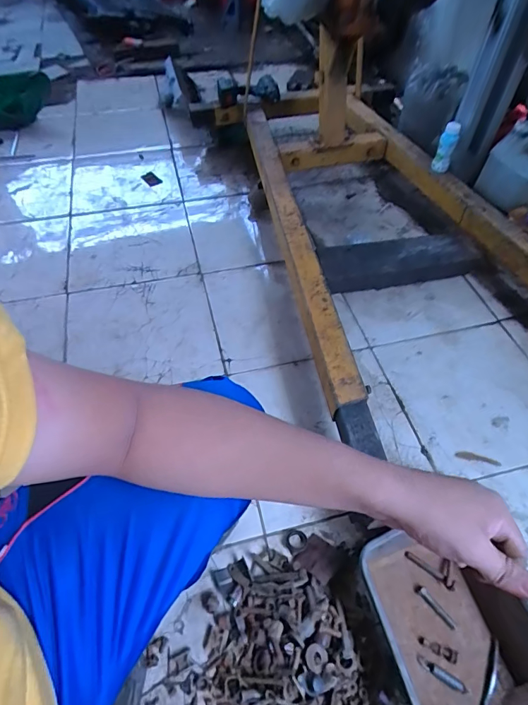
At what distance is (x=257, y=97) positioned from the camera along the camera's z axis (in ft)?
5.255

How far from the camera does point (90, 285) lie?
119.1 centimetres

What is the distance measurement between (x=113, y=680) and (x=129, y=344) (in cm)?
83.0

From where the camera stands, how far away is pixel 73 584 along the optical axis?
42.5cm

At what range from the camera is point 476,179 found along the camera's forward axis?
1364 millimetres

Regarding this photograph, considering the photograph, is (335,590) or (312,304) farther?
(312,304)

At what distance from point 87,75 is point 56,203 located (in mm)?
859

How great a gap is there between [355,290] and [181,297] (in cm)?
51.7

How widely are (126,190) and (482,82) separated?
1.172 m

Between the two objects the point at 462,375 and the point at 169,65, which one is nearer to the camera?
the point at 462,375

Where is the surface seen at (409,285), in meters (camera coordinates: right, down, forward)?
(0.442, -0.202, 1.253)

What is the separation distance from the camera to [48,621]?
0.410 metres

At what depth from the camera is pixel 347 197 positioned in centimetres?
153.2

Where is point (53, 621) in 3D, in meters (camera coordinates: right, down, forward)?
(-0.210, 0.268, 0.411)

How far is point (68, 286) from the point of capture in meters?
1.168

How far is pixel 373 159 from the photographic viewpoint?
1559 millimetres

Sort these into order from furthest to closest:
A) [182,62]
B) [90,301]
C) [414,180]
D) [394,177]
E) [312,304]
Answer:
[182,62]
[394,177]
[414,180]
[90,301]
[312,304]

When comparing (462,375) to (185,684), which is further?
(462,375)

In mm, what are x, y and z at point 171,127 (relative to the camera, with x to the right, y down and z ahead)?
(-376, -911, 1673)

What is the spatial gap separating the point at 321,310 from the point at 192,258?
0.518 meters

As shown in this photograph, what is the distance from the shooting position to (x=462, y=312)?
1.196m

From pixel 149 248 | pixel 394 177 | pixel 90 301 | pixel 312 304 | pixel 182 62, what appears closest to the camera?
pixel 312 304

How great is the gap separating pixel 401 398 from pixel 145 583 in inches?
30.52
